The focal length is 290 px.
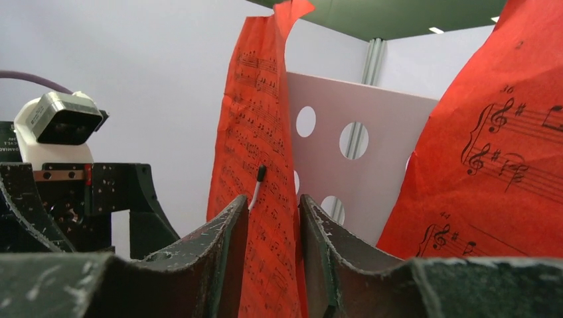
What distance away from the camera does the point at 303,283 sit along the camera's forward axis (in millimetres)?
171

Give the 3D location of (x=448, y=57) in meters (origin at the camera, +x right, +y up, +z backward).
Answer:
(0.382, 0.238, -0.652)

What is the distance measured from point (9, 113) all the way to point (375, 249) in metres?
0.782

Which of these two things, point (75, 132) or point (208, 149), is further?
point (208, 149)

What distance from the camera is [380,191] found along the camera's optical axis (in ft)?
0.446

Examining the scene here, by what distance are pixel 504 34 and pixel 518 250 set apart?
0.249ft

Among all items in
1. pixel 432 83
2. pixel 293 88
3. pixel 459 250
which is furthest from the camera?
pixel 432 83

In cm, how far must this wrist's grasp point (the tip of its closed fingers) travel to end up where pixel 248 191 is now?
9.6

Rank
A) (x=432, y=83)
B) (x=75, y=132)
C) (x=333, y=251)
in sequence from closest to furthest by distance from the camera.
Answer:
1. (x=333, y=251)
2. (x=75, y=132)
3. (x=432, y=83)

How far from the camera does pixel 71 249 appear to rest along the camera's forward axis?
0.645ft

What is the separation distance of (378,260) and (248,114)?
196mm

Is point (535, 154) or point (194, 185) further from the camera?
point (194, 185)

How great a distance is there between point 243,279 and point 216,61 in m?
0.602

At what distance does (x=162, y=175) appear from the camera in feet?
2.349

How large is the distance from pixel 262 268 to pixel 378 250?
150 mm

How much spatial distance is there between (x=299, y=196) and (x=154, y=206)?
6.95 inches

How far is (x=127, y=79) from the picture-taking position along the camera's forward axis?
64.8 cm

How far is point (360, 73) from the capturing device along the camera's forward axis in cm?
86.3

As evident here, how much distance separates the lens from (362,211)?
0.145 meters

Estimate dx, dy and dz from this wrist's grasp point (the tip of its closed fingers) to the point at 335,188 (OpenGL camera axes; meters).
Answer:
(0.034, 0.005, -0.012)

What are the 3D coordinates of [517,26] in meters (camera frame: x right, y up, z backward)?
(0.083, 0.047, -0.100)

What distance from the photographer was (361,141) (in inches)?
6.88

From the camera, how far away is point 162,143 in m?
0.700

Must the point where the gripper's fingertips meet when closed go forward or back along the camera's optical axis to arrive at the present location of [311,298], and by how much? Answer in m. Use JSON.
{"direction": "back", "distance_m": 0.042}

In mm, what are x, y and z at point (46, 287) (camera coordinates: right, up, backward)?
(-26, -14, -31)

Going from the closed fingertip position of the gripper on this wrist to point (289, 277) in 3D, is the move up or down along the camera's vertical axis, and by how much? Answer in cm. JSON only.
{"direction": "down", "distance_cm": 5.6}

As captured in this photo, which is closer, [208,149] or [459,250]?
[459,250]
